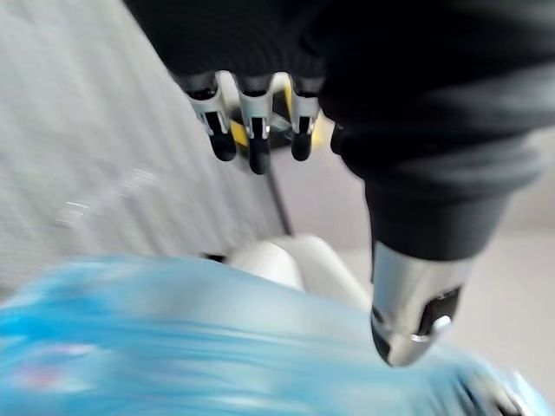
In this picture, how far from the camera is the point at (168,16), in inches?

Somewhere near 2 in.

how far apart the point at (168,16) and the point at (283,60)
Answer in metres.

I'd say 0.03 m.

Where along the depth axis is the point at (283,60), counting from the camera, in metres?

Looks like 0.07 m.

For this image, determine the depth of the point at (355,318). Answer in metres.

0.22 m, roughly.

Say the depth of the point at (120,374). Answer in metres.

I'd say 0.17 m.

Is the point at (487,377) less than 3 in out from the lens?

no

